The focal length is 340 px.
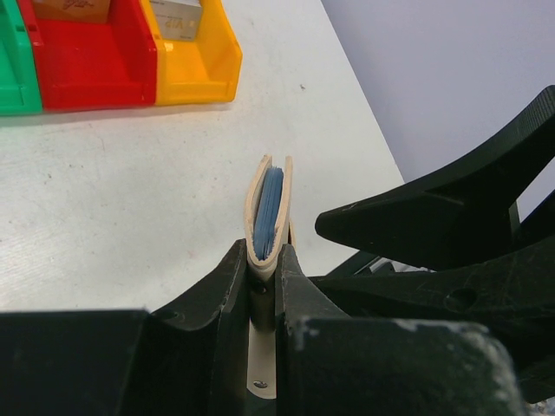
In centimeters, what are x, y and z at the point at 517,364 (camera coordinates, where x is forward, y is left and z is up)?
(9.7, -7.0, -4.4)

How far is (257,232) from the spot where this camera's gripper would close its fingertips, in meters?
0.028

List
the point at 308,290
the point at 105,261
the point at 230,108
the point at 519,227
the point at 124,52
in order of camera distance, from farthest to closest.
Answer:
the point at 230,108 > the point at 124,52 > the point at 105,261 > the point at 519,227 > the point at 308,290

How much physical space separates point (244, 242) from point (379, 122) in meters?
0.727

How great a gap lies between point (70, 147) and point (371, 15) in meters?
0.655

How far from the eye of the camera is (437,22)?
0.642 metres

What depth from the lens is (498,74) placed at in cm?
60.2

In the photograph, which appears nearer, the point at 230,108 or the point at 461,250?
the point at 461,250

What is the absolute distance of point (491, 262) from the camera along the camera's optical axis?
0.103m

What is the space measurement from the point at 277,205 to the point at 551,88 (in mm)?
110

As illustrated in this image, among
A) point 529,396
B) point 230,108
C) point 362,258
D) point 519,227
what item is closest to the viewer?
point 529,396

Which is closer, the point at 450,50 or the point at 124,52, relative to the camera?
the point at 124,52

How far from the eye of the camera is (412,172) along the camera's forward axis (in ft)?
2.537

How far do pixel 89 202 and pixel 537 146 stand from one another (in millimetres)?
398

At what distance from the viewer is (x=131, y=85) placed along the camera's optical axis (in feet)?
1.276

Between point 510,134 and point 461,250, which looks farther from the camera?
point 461,250

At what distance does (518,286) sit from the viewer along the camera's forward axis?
9.0cm

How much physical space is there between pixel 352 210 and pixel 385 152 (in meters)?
0.615

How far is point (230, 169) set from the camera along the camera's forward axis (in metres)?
0.498

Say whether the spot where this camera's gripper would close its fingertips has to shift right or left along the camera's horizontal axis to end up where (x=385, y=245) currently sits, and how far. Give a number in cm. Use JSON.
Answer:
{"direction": "right", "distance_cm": 6.2}

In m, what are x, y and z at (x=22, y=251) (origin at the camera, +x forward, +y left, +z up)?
(0.333, 0.250, -0.040)

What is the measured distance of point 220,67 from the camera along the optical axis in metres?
0.486

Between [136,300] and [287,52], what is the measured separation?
504mm

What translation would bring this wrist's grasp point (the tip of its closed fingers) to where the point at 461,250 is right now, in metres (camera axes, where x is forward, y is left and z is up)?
(0.015, -0.095, -0.002)

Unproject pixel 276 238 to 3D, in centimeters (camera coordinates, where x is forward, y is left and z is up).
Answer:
(12.1, 0.0, -1.0)

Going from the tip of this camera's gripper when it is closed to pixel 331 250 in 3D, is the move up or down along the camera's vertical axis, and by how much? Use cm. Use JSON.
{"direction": "down", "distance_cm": 4.7}

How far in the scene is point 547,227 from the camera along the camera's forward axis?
0.400 ft
